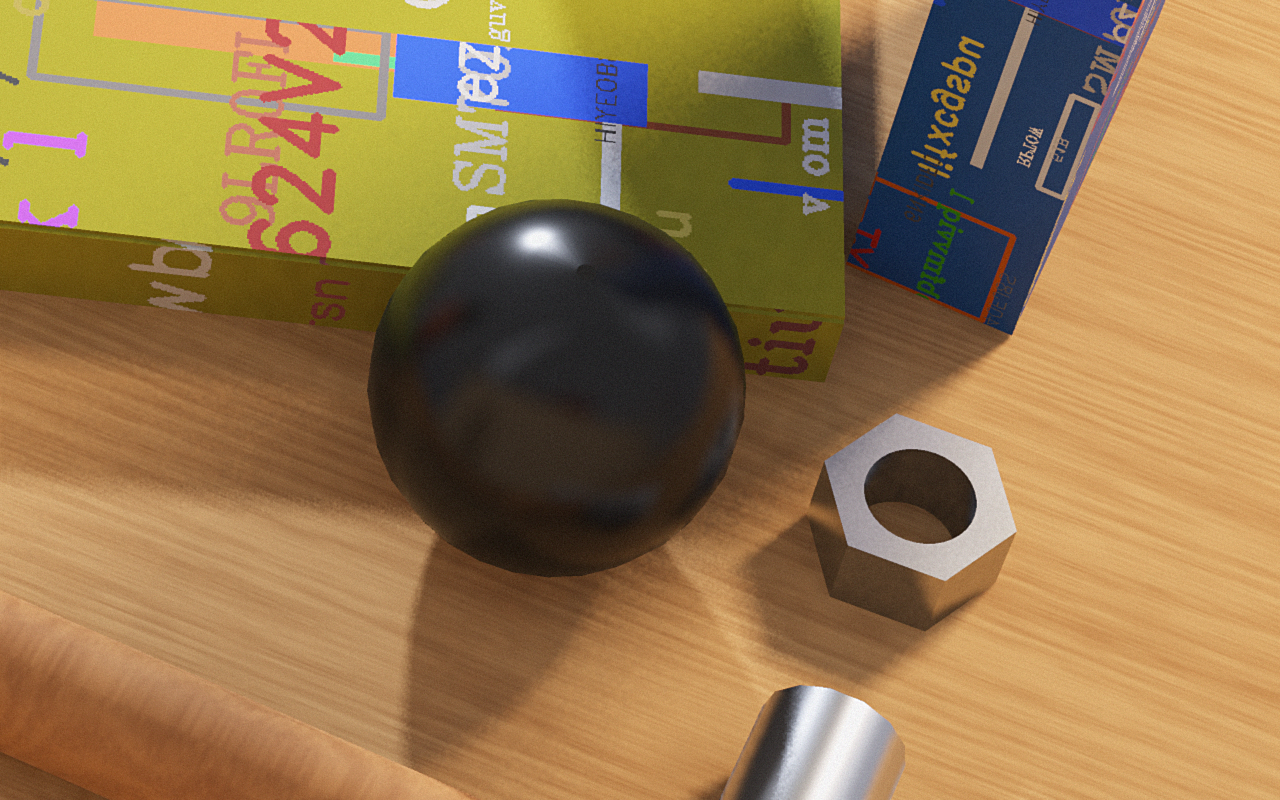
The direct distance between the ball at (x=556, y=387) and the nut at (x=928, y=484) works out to 0.096 m.
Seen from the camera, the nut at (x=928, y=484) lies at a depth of 0.804 m.
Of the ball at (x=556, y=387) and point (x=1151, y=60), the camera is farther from point (x=1151, y=60).
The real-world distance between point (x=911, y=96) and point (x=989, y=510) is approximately 0.077 m.
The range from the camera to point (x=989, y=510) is 0.791 m.
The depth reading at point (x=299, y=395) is 0.802 m.
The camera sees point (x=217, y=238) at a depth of 0.795 m.
